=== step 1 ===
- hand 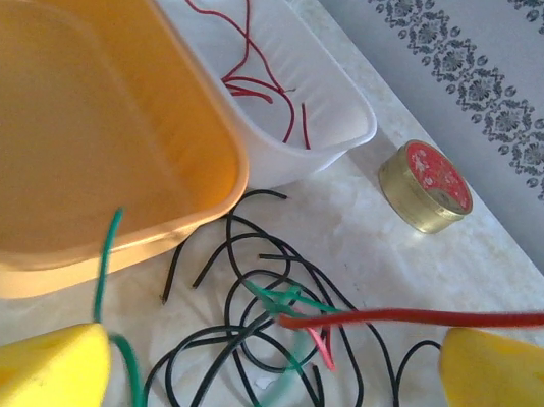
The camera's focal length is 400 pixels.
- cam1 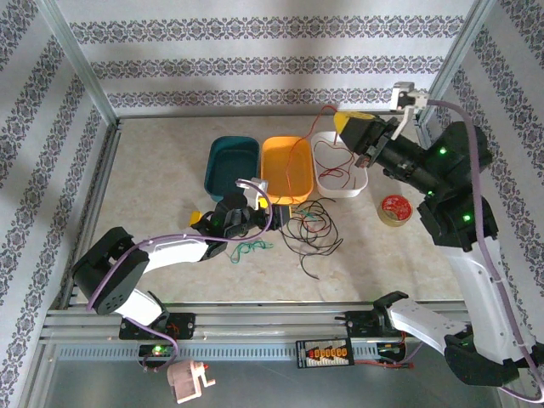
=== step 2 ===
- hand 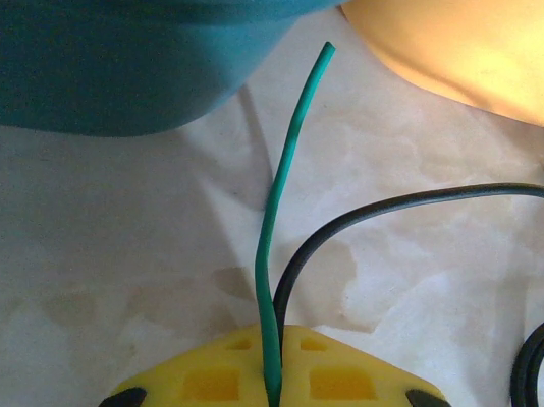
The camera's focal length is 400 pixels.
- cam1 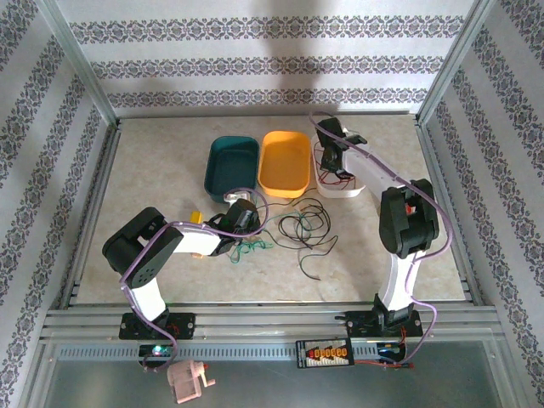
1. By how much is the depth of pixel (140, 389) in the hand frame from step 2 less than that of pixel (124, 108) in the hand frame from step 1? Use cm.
22.4
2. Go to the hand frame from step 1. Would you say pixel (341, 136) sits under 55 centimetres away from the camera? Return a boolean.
True
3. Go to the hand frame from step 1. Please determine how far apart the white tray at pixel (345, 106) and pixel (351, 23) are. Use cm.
39.1
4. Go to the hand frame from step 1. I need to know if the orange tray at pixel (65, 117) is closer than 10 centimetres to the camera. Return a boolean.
False
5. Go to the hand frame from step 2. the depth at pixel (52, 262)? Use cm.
8.4
